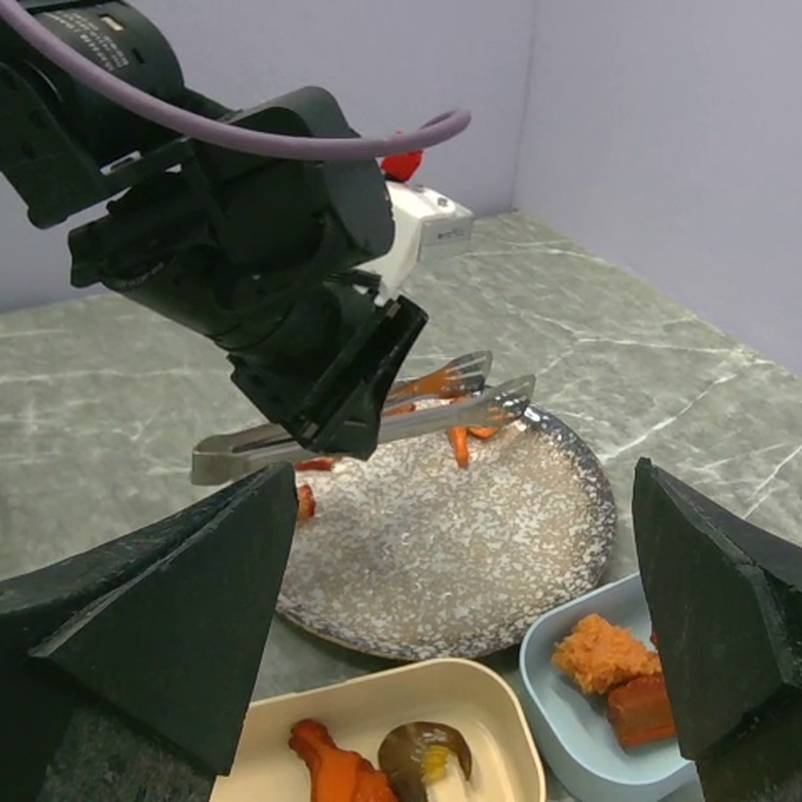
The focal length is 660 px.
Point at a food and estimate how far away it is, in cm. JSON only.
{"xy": [416, 751], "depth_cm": 33.5}
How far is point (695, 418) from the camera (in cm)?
60.1
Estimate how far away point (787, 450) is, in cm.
57.5
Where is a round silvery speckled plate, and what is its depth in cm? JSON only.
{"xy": [425, 558], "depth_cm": 44.2}
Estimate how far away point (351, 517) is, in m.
0.466
